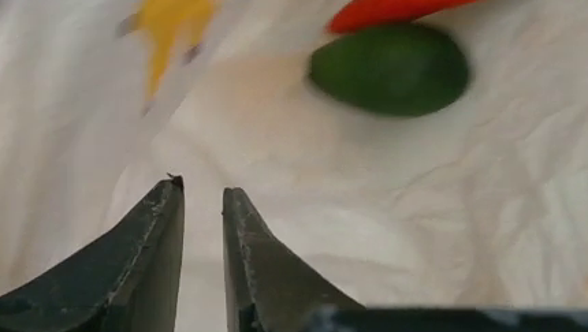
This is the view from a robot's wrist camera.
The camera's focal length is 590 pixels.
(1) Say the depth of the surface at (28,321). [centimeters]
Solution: 6.3cm
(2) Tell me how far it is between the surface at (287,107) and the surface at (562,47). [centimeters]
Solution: 17.8cm
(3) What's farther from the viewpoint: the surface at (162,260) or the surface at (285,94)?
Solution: The surface at (285,94)
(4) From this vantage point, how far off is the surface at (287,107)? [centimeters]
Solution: 42.6cm
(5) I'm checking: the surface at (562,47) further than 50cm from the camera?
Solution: No
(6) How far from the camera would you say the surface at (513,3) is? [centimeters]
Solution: 38.4cm
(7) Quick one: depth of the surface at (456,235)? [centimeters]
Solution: 40.1cm
